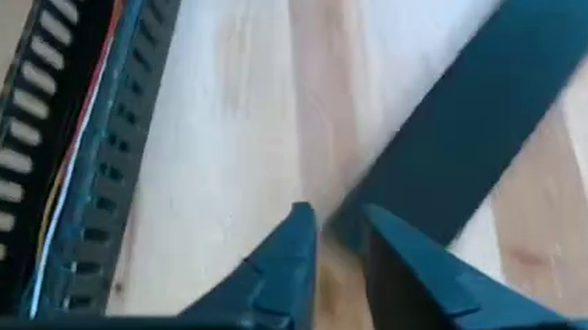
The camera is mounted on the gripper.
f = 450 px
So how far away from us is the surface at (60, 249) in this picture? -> approximately 178 millimeters
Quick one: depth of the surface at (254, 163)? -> approximately 223 millimeters
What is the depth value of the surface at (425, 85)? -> approximately 224 millimeters
